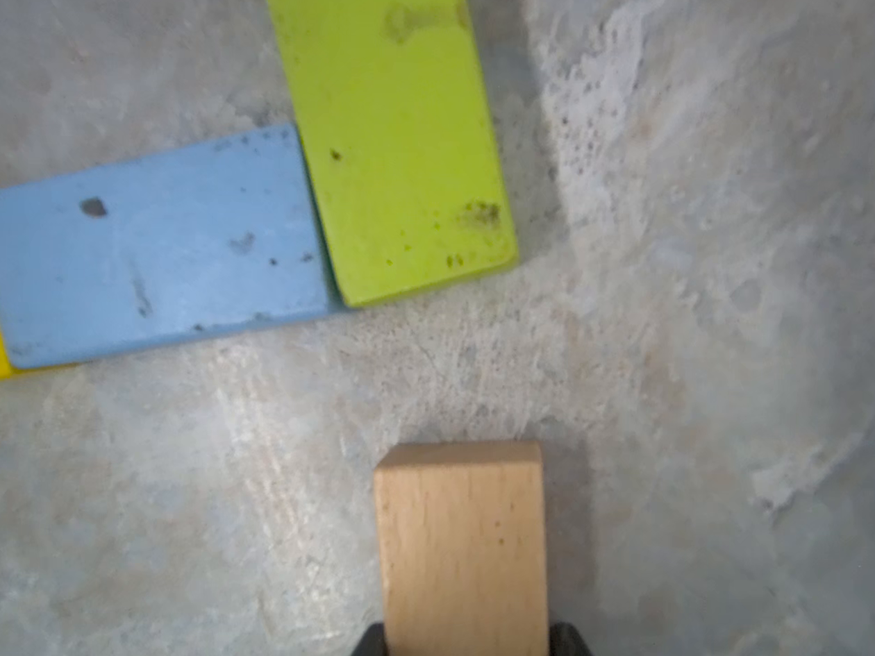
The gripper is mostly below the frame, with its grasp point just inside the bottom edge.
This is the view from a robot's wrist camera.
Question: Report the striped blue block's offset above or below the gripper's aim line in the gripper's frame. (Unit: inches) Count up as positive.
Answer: +2.8

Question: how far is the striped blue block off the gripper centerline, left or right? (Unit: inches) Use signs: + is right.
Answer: -2.1

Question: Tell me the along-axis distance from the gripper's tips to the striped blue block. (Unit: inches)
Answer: 0.6

